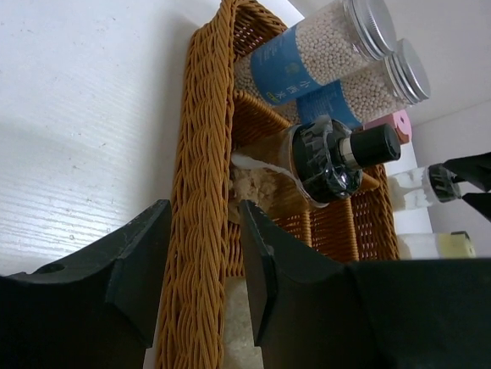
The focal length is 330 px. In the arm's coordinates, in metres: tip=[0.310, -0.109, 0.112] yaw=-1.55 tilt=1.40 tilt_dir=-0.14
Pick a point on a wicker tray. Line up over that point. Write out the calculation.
Wicker tray: pixel (185, 315)
Going straight down, the gripper lands at: (102, 244)
Error right in the picture ≈ 0.046 m
Error up in the picture ≈ -0.043 m
Picture right, in the arm's axes = (cos(yaw), sin(yaw)) = (cos(-1.55), sin(-1.55)) = (0.021, -1.000)
Picture up, in the arm's axes = (-sin(yaw), cos(yaw)) = (1.000, 0.021)
Move = error right * picture right + error up * picture up = 0.046 * (0.021, -1.000) + (-0.043) * (1.000, 0.021) = (-0.042, -0.047) m
Goal = tip + move = (0.310, -0.109) + (-0.042, -0.047) = (0.268, -0.156) m
Length of the move = sqrt((-0.042)^2 + (-0.047)^2) = 0.063 m
Lined up before moving (within 0.02 m)? 0.063 >= 0.02, so no
